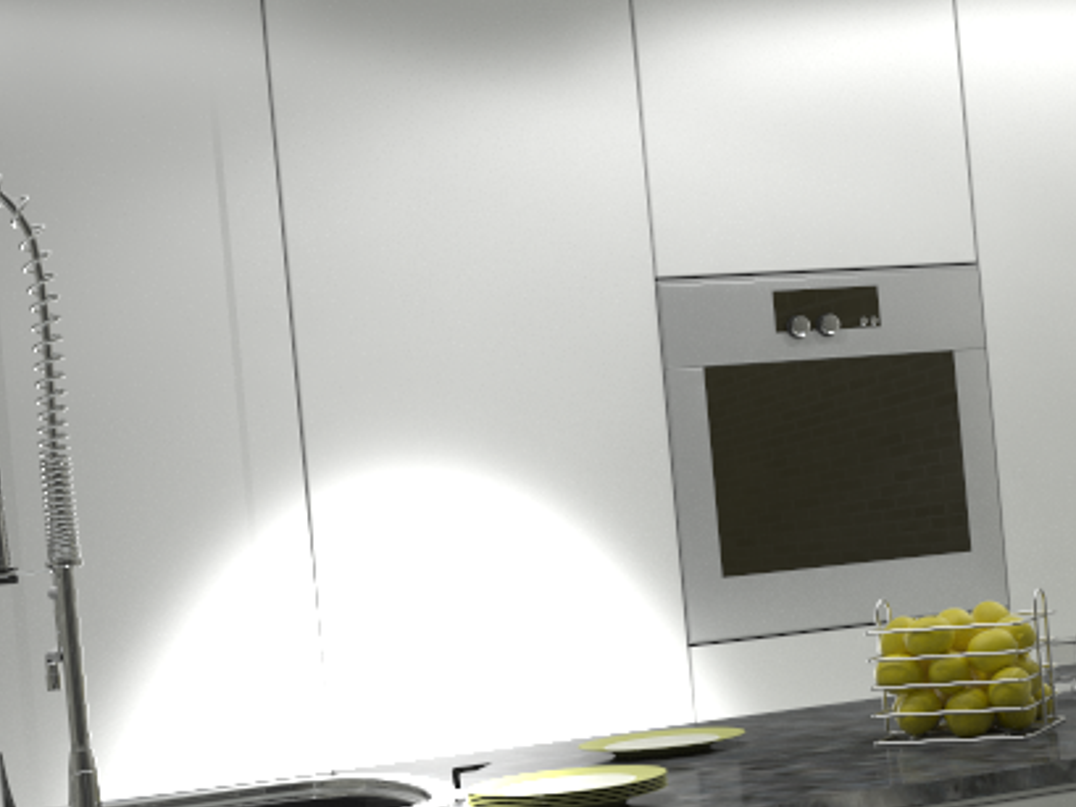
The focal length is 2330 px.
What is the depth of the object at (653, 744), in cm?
300.7
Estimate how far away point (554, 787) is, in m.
2.517
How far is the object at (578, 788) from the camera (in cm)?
252.6
